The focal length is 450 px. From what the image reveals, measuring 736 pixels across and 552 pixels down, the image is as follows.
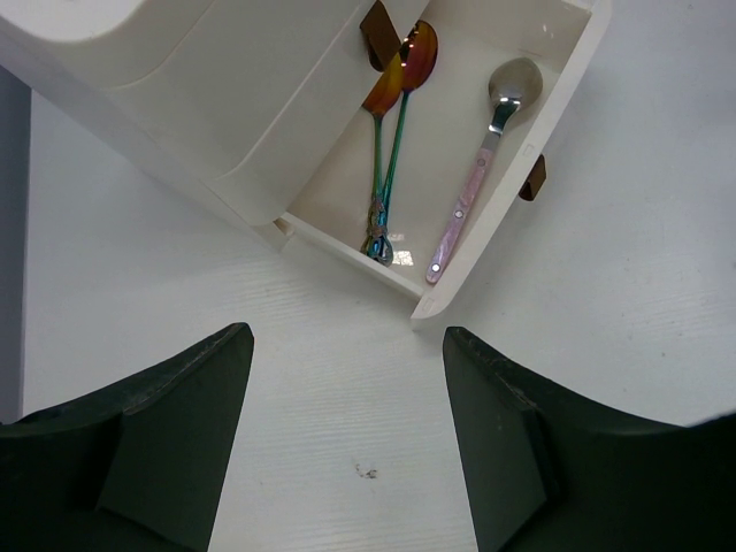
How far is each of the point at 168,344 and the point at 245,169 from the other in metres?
0.202

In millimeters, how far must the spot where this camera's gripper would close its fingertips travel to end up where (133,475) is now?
83

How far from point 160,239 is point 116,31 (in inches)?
10.88

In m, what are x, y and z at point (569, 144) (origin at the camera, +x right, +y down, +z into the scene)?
(0.171, -0.115, 0.369)

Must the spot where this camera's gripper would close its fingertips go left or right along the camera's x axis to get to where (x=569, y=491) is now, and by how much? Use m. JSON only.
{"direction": "right", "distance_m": 0.034}

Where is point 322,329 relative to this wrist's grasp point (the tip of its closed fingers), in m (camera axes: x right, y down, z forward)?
(-0.027, 0.020, 0.211)

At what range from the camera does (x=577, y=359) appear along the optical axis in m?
0.334

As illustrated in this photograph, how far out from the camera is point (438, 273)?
0.346 metres

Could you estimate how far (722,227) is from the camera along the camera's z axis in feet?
1.119

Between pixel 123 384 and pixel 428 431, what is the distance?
27.6 centimetres

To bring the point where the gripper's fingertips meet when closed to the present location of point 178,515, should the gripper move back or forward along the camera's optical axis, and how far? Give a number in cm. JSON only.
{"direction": "back", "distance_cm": 5.6}

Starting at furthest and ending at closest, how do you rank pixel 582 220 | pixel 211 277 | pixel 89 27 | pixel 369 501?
1. pixel 211 277
2. pixel 582 220
3. pixel 369 501
4. pixel 89 27

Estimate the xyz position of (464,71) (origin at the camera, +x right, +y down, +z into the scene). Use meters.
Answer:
(0.088, -0.185, 0.391)

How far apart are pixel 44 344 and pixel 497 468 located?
0.425 m

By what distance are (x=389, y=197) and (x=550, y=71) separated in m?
0.178

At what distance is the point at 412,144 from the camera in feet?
1.252

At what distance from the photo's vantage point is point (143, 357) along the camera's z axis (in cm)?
37.3

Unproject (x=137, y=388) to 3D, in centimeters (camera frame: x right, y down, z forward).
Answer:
(-4.5, 2.1, 9.0)

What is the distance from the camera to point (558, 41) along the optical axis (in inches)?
13.79

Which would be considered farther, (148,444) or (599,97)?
(599,97)

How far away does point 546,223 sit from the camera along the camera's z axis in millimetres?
357

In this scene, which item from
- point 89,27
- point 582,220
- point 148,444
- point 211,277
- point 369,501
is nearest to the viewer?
point 148,444

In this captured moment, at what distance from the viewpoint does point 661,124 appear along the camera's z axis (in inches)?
14.30

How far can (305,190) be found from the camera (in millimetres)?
378

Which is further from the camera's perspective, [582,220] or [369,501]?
[582,220]

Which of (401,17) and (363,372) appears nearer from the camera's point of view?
(401,17)

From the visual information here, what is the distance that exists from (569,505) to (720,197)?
1.281 feet
